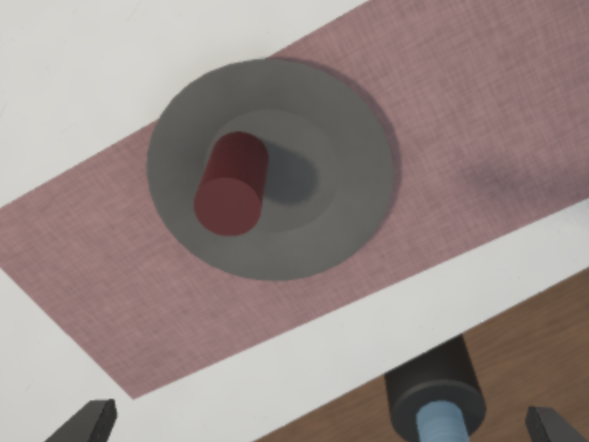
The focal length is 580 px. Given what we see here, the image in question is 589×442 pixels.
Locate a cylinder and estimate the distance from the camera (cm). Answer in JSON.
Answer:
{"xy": [232, 184], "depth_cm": 35.6}

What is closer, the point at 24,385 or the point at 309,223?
the point at 309,223

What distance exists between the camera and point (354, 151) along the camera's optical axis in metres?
0.417

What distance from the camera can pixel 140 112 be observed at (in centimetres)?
42.0

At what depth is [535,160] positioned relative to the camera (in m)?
0.427

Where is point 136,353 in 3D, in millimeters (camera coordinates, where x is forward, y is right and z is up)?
(532, -140, -118)

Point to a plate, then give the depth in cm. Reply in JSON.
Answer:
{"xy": [306, 167], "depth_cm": 43.1}

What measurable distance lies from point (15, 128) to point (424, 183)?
30.1 centimetres

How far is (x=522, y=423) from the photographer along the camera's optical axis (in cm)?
170.8

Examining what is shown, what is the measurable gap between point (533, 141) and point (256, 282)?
24.5 cm

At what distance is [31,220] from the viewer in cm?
46.5

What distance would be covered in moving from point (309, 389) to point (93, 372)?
0.653 ft

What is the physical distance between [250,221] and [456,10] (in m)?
0.193

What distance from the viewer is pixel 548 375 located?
160.9 cm

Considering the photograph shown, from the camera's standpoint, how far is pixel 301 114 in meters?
0.410

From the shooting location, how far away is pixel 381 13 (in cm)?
37.8

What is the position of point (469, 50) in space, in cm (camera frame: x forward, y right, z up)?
(38.8, 11.9, 11.6)
